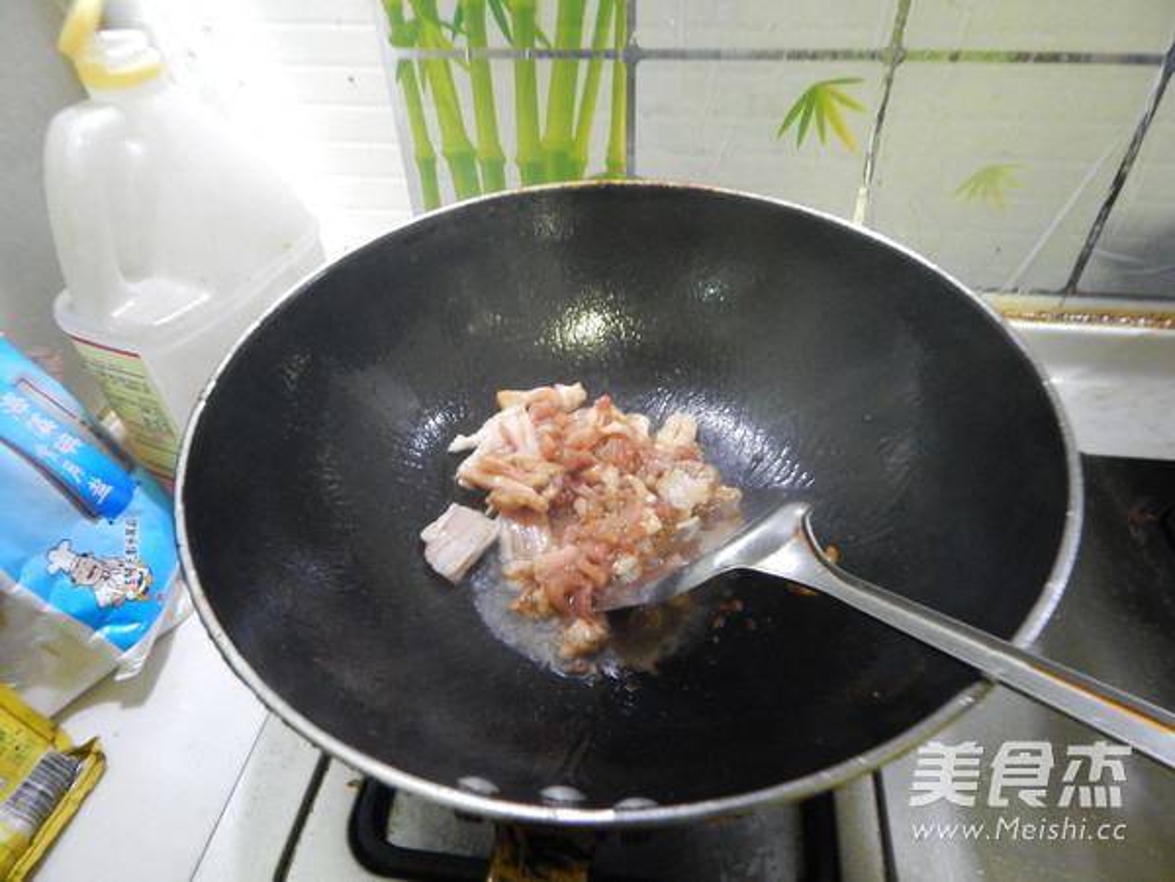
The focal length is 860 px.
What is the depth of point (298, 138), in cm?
42.5
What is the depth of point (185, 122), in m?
0.346
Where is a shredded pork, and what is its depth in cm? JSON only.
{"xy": [576, 502], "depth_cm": 34.5}
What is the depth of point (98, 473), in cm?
33.1
